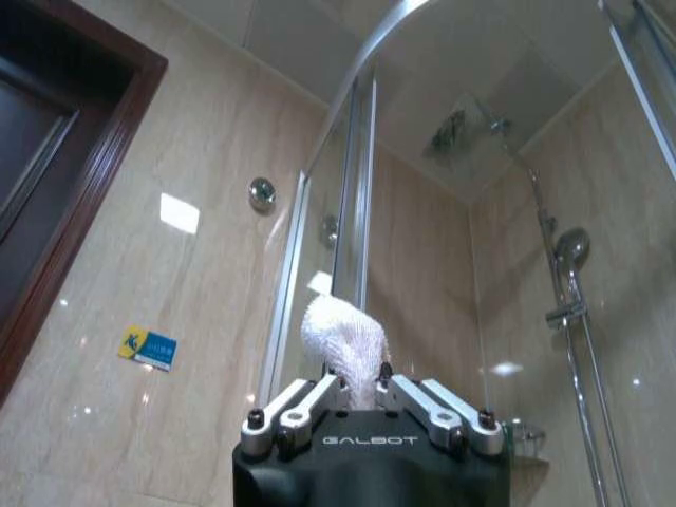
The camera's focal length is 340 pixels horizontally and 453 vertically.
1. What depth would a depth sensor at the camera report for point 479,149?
about 147.3 centimeters
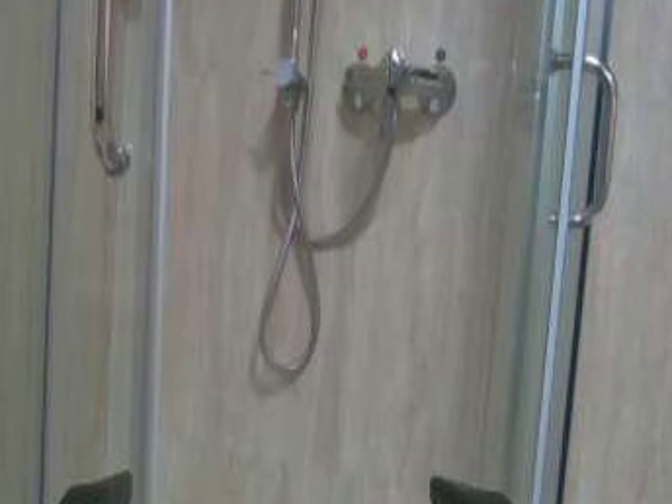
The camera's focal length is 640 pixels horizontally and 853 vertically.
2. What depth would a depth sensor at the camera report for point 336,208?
about 126.6 centimeters
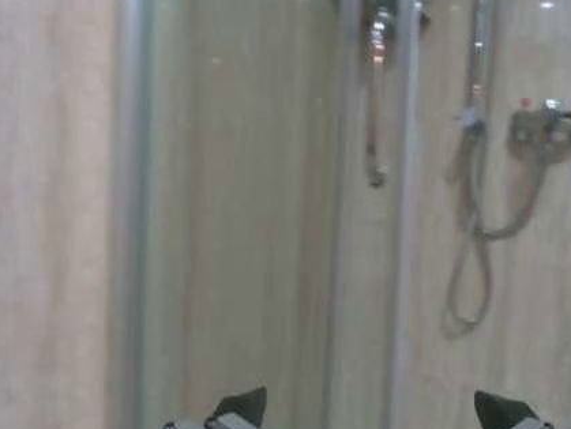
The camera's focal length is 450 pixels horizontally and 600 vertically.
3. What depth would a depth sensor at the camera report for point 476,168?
about 121.2 centimeters
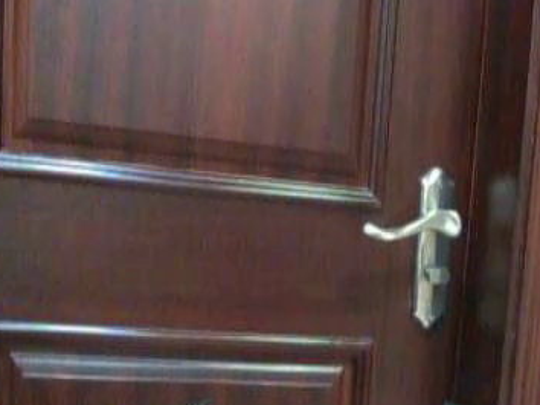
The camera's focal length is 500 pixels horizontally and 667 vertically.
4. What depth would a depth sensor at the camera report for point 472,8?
about 59.6 centimeters
